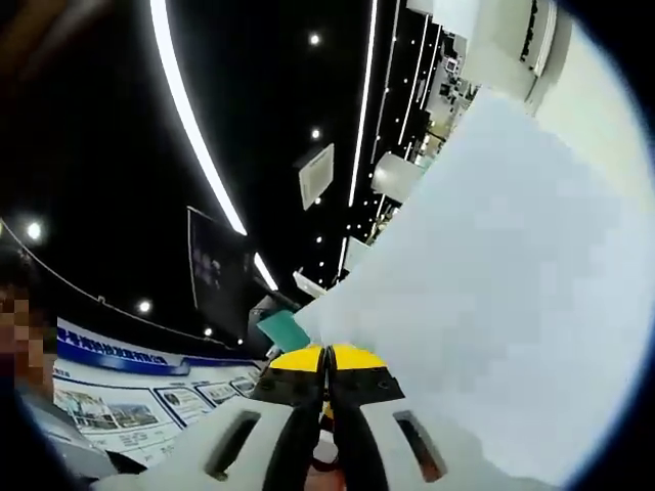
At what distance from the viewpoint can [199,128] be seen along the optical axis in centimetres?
134.9

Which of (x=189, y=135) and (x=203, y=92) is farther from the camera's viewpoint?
(x=203, y=92)

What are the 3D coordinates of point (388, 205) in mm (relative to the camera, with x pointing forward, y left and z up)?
(5789, -1729, 1231)

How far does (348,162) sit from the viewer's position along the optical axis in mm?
4665

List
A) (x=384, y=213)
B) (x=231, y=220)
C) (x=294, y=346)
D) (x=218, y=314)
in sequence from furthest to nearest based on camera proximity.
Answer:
(x=384, y=213) → (x=231, y=220) → (x=218, y=314) → (x=294, y=346)

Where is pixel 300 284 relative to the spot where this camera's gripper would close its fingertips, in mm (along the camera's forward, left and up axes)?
(3762, 491, -601)

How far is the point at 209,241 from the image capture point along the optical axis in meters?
0.744

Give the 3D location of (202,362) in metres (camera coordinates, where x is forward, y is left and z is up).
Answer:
(2.713, 2.016, -1.844)

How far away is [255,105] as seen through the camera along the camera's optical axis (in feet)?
6.948

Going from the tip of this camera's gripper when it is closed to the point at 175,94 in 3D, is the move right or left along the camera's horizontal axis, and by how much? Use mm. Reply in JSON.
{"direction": "left", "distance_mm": 1115}

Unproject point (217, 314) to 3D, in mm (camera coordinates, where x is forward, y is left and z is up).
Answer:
(949, 547, -329)

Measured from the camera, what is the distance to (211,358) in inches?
125.48

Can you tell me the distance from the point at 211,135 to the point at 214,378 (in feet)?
10.771

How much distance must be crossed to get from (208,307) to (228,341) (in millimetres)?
3932

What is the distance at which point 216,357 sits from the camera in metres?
3.397

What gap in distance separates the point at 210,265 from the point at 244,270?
7.63 inches

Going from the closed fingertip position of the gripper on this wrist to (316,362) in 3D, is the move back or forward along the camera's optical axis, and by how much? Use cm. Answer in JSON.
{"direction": "back", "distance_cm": 3.9}

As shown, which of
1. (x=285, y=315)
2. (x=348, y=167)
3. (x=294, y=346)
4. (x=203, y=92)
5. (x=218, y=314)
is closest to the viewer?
(x=294, y=346)

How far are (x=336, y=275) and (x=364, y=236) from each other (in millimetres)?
1378

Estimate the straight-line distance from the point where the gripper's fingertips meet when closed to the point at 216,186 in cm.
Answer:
218.1

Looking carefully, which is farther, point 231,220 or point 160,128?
point 231,220

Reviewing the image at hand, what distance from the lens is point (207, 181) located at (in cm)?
180.1

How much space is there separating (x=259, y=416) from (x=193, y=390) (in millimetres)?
2788

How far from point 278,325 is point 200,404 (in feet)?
6.522

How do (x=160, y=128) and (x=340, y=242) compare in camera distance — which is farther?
(x=340, y=242)

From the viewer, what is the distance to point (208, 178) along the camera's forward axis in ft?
5.729

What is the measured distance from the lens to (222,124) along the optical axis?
1.908 meters
